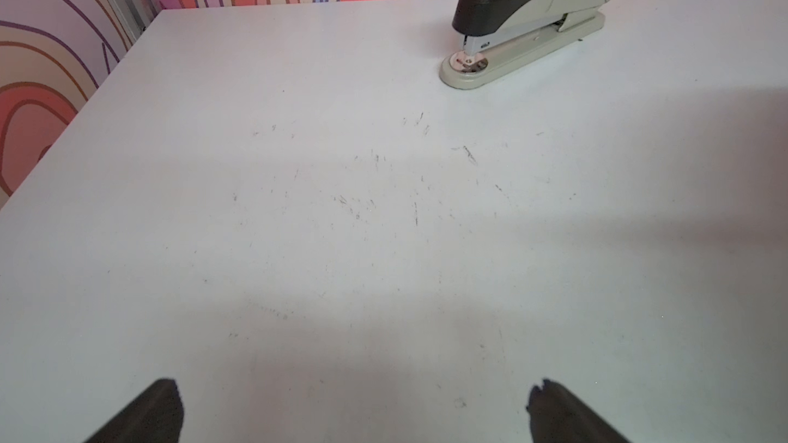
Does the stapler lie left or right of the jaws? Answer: right
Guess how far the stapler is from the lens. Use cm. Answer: 24.9 centimeters
